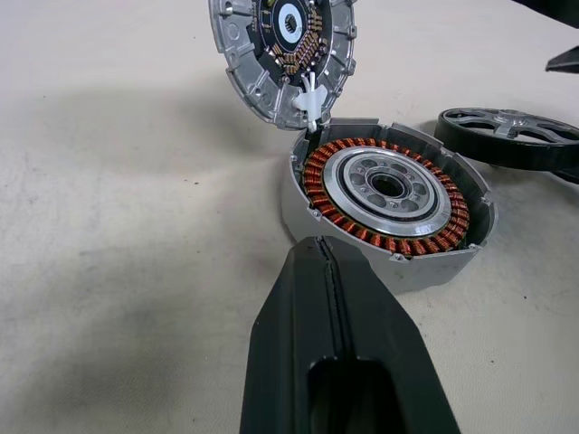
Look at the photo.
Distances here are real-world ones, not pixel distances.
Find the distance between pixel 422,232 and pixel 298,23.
110mm
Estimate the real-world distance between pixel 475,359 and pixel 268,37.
156mm
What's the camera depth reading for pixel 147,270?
140mm
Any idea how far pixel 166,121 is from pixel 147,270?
106mm
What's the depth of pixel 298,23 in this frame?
164mm
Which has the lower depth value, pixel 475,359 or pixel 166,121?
Pixel 475,359
